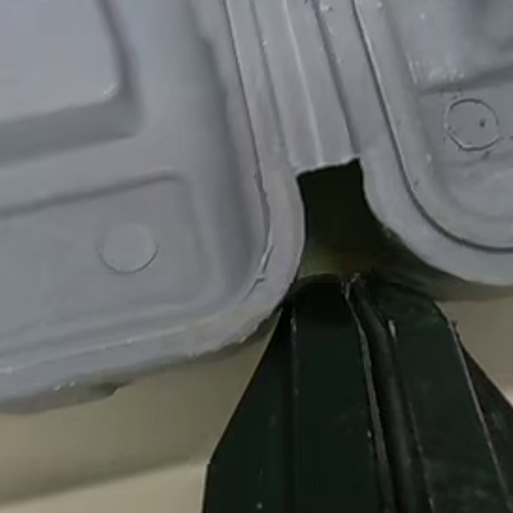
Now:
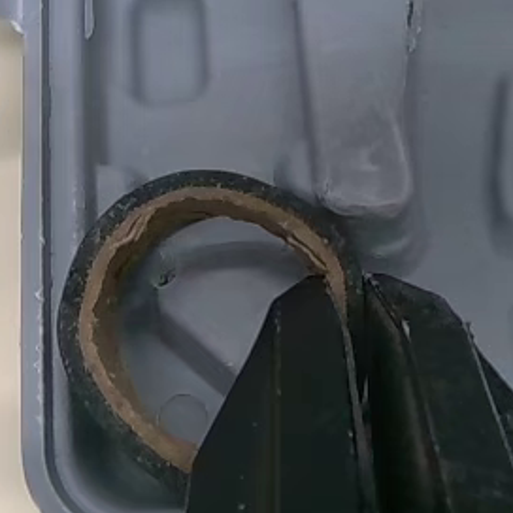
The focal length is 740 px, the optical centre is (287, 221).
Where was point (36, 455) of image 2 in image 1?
out of view
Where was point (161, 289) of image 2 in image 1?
out of view
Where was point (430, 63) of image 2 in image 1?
out of view
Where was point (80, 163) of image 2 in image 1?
out of view
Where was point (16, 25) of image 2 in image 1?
out of view
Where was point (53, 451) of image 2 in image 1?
out of view
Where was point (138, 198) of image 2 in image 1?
out of view
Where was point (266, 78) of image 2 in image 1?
out of view
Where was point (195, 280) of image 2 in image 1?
out of view
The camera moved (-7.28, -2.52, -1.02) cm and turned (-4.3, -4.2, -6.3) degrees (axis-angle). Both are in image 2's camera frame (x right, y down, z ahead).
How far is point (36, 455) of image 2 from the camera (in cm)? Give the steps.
In image 1: out of view, so can't triangulate
Depth ~ 9.7 cm
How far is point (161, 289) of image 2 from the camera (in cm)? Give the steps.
In image 1: out of view, so can't triangulate
Depth ~ 11.2 cm
